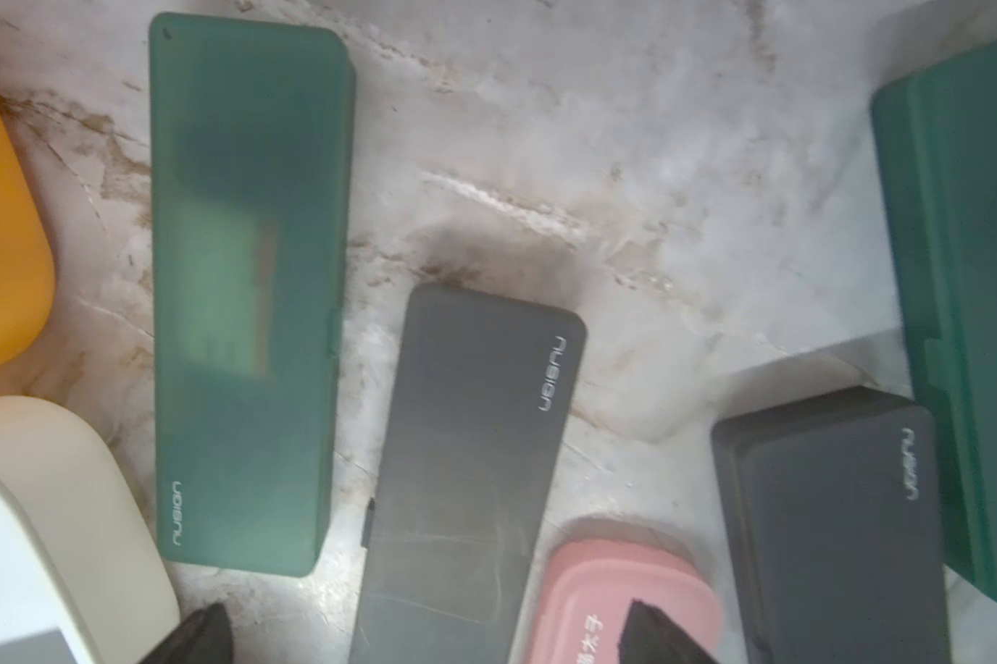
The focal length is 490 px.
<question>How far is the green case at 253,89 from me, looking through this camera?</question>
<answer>Approx. 6.8 inches</answer>
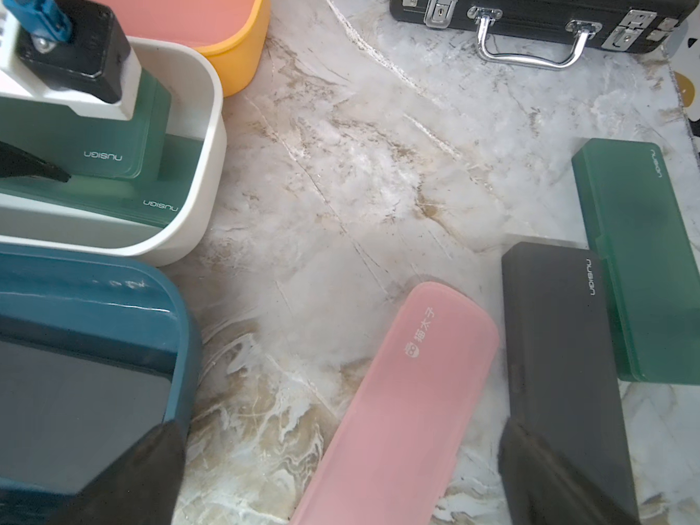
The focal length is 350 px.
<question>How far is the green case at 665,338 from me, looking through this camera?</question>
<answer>Approx. 10.4 inches</answer>
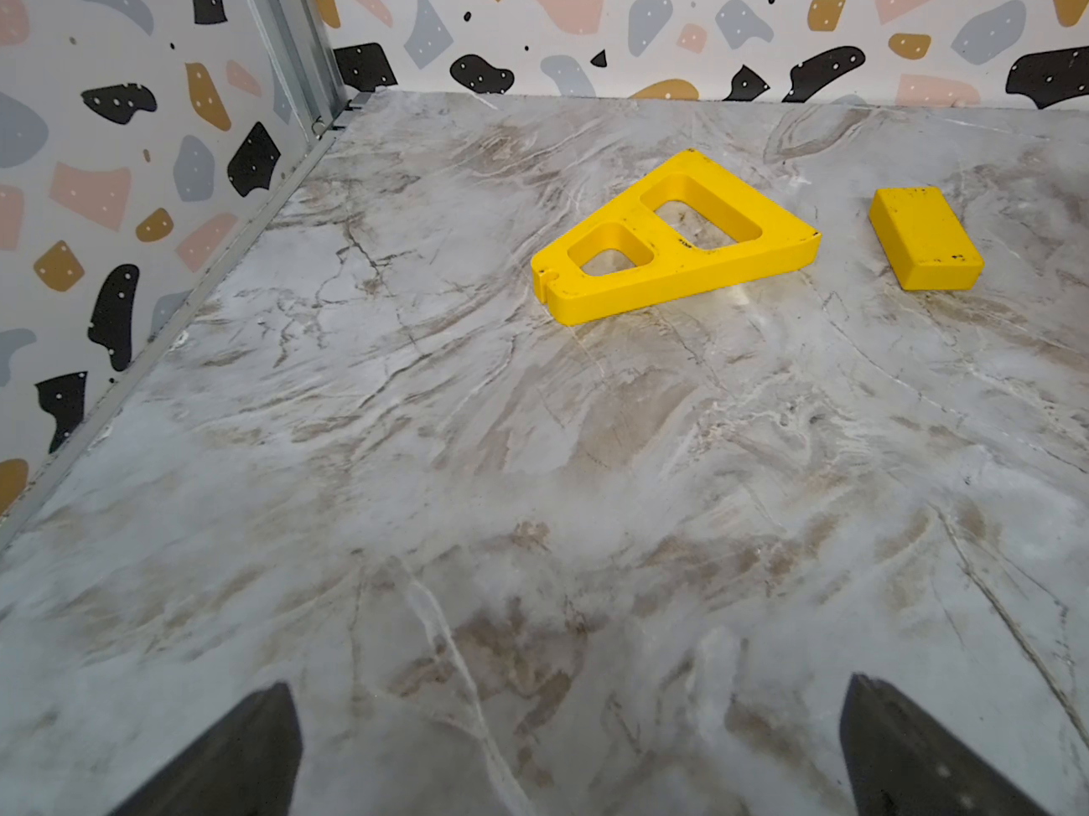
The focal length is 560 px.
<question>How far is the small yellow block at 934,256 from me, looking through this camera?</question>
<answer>Approx. 9.9 inches</answer>
